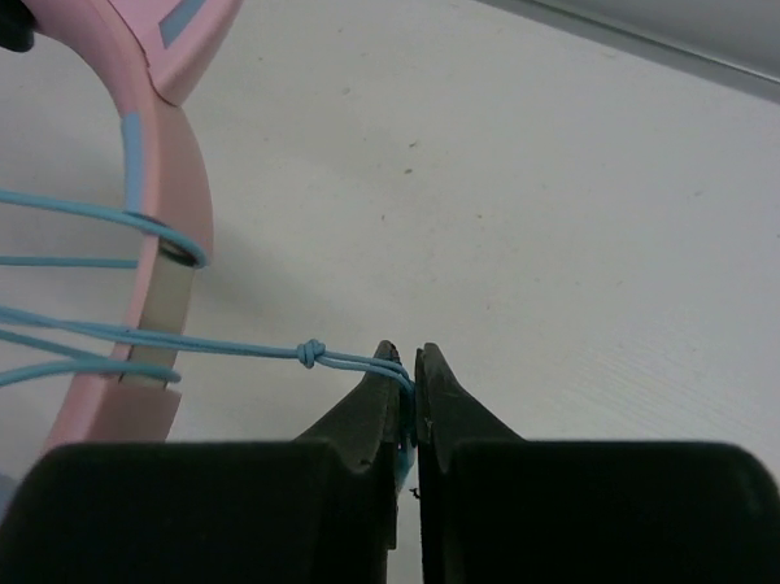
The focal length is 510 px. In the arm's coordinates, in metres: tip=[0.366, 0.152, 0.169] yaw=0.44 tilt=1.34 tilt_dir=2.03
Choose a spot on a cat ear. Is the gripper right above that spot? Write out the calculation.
Cat ear: pixel (177, 5)
Going straight down, the gripper lands at: (430, 458)
Offset right in the image ≈ -0.043 m
Offset up in the image ≈ 0.059 m
Image right, in the arm's axes = (cos(yaw), sin(yaw)) = (cos(0.44), sin(0.44)) = (0.905, 0.426)
Image up, in the arm's axes = (-sin(yaw), cos(yaw)) = (-0.426, 0.905)
Move = offset right × image right + offset up × image up = -0.043 × (0.905, 0.426) + 0.059 × (-0.426, 0.905) = (-0.064, 0.035) m
New position = tip + move = (0.366, 0.152) + (-0.064, 0.035) = (0.302, 0.187) m
Length of the move = √((-0.064)² + 0.035²) = 0.073 m
Lined up (within 0.02 m)? 0.073 ≥ 0.02, so no
